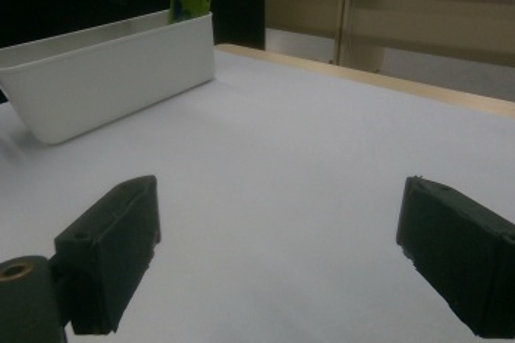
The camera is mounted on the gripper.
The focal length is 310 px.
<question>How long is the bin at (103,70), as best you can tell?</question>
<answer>About 260 millimeters</answer>
